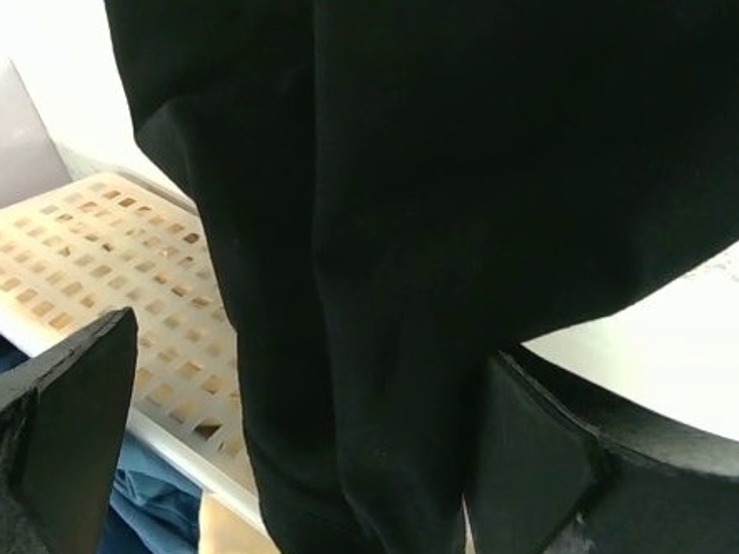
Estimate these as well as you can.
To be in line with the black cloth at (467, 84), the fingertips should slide 37mm right.
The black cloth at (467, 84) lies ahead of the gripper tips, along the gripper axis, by 25mm.
